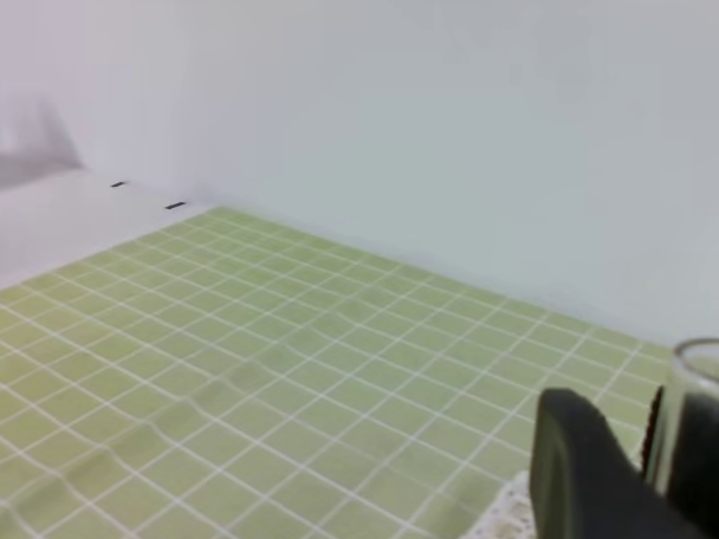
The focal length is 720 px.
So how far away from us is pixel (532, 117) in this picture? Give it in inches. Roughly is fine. 28 inches
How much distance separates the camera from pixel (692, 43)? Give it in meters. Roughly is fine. 0.60 meters
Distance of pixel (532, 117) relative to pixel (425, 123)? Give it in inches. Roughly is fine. 5 inches
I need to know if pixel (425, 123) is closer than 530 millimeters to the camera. no
